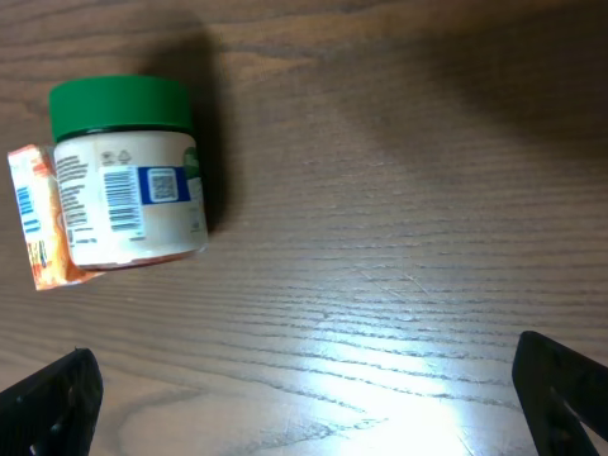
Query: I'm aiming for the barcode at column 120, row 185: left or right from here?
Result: left
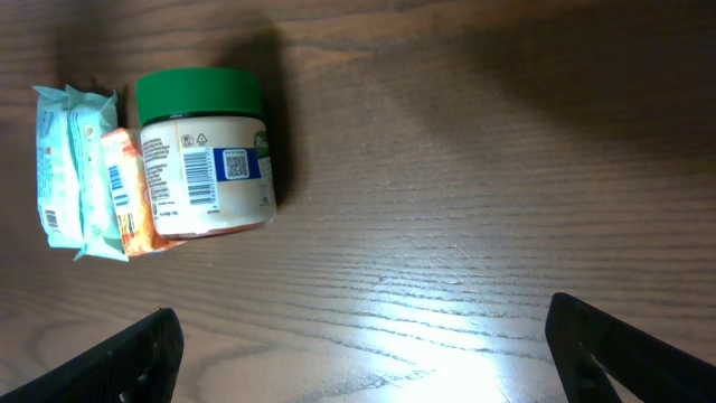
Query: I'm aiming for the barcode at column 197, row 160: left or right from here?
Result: left
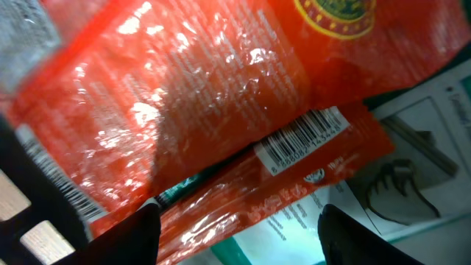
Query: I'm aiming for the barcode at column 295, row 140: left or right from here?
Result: right
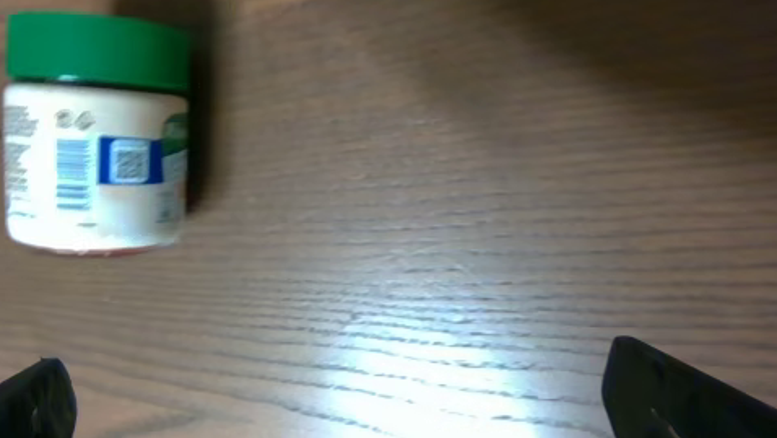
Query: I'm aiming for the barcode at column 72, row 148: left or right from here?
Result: left
